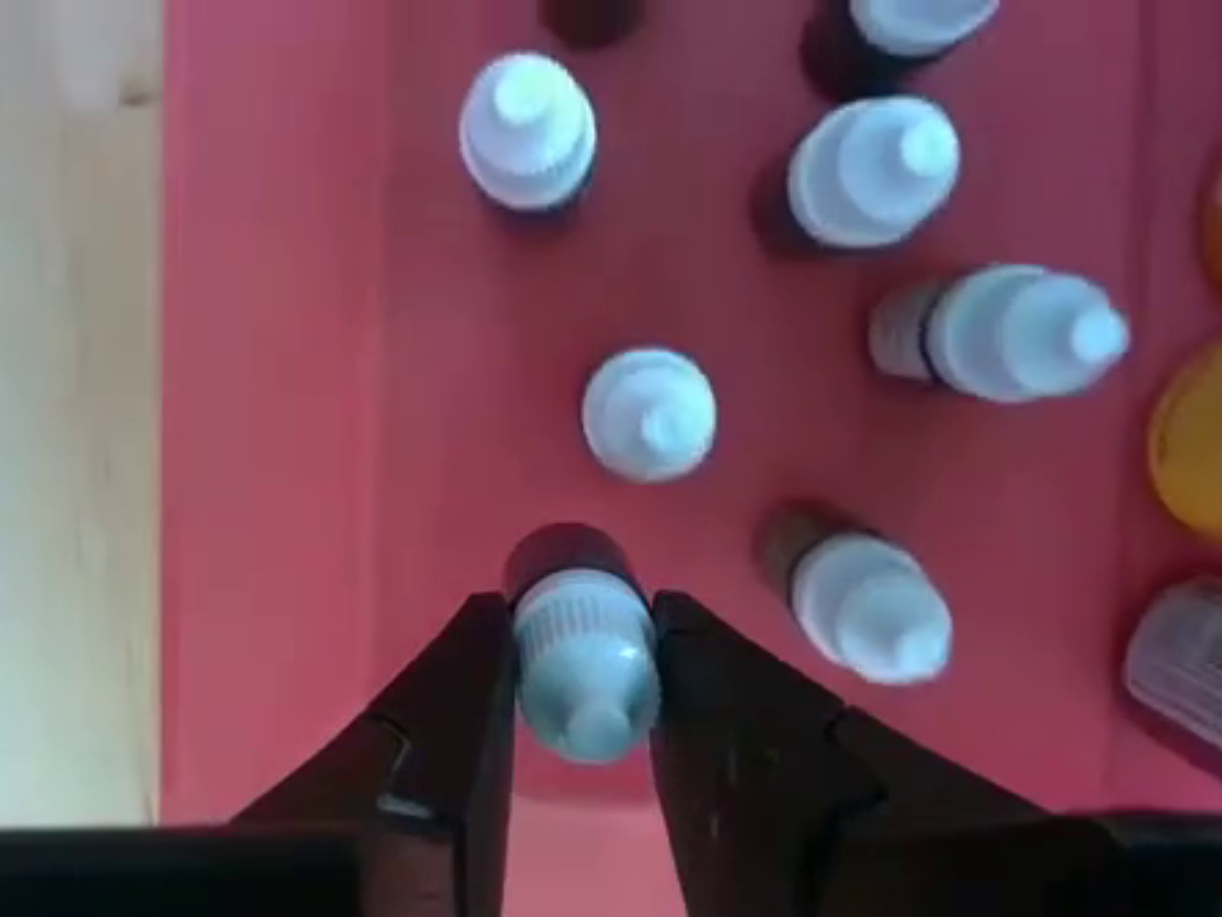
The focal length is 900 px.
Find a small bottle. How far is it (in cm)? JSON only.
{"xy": [529, 139], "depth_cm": 10.5}
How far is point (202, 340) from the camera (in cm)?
15.4
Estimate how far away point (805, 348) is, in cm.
14.9
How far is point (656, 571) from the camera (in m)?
0.157
